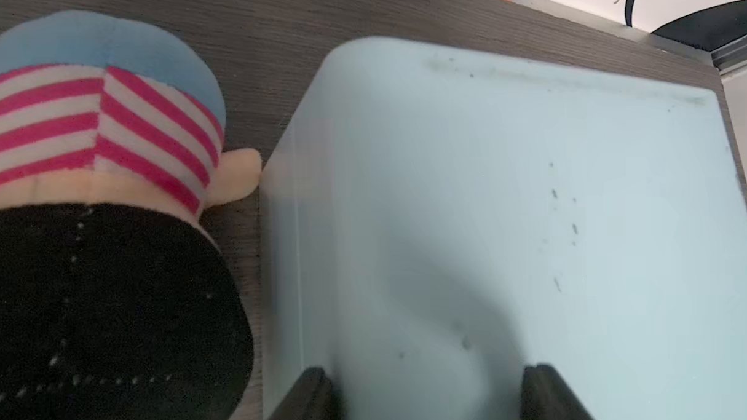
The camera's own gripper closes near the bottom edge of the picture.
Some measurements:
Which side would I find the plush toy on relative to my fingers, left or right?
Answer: Left.
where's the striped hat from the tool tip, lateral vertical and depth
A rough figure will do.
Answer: 0.12 m to the left, 0.04 m up, 0.08 m forward.
